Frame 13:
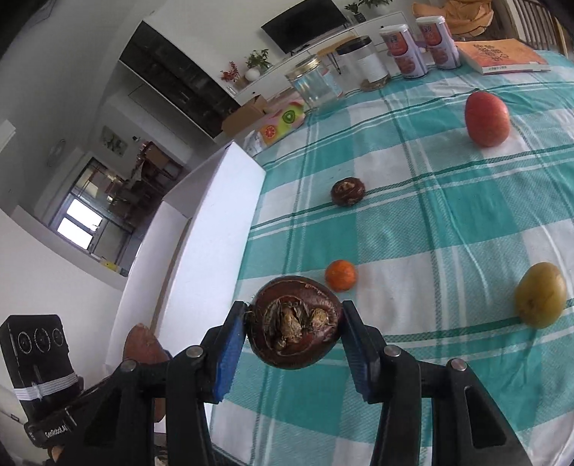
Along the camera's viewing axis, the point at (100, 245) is 383.9 cm out.
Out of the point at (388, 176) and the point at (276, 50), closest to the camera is the point at (388, 176).
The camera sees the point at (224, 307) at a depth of 31.1 cm.
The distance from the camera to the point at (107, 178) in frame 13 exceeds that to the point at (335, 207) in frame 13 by 379.1 cm.
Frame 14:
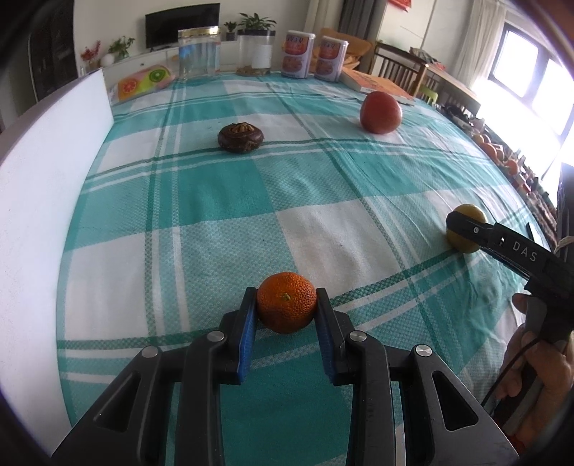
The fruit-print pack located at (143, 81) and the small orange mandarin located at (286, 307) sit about 47.1 cm from each other.
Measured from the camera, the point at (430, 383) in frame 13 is 5.7 cm away.
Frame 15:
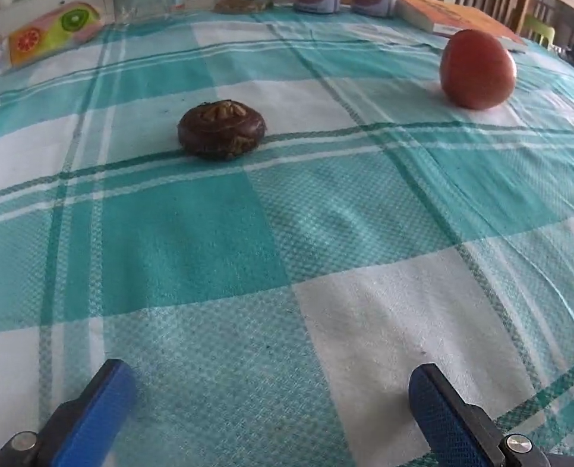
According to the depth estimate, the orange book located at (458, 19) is 43.0 cm from the camera.
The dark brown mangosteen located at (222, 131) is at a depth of 17.6 cm.
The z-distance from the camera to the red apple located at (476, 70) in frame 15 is 22.7 cm.
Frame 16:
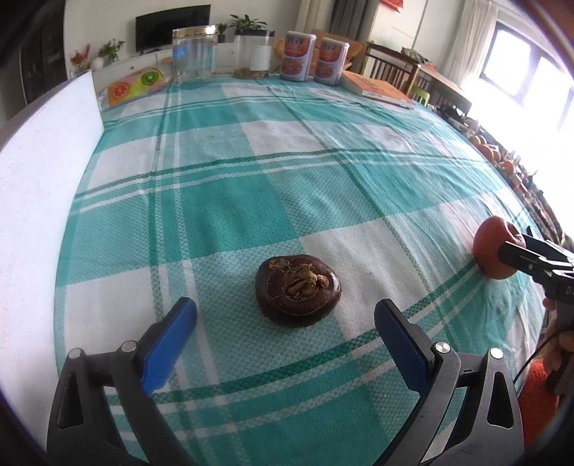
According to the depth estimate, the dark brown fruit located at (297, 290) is 10.6 cm from the camera.
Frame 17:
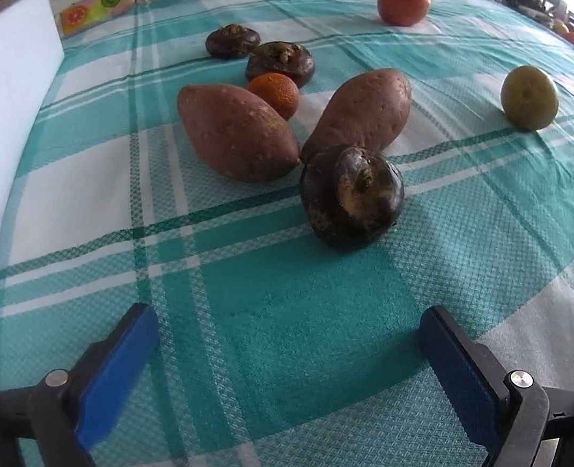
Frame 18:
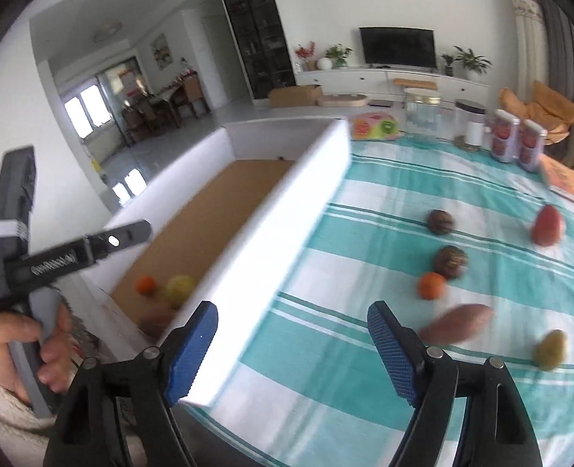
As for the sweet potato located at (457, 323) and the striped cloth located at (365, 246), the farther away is the striped cloth.
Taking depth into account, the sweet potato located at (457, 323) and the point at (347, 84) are 292.6 cm apart.
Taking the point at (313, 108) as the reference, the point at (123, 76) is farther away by 84.4 cm.
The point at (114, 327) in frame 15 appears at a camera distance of 11.9 cm.
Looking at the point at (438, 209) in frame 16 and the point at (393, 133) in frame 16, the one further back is the point at (393, 133) in frame 16.
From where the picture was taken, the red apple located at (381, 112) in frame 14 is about 24.7 cm away.
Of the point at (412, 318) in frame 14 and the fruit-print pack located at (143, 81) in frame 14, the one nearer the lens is the point at (412, 318) in frame 14.
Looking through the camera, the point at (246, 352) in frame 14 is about 7.4 cm away.
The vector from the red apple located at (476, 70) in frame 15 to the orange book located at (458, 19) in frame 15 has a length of 30.2 cm.
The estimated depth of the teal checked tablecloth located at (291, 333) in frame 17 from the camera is 11.2 cm.
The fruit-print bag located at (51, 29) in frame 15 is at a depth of 30.7 cm.
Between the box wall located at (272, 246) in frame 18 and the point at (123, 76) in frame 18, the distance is 575.2 cm.
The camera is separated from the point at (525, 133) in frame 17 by 18.7 cm.
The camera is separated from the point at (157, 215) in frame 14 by 15.1 cm.
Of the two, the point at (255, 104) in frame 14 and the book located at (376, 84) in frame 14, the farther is the book located at (376, 84) in frame 14.
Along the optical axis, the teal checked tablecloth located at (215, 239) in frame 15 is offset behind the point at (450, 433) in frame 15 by 7.2 cm.
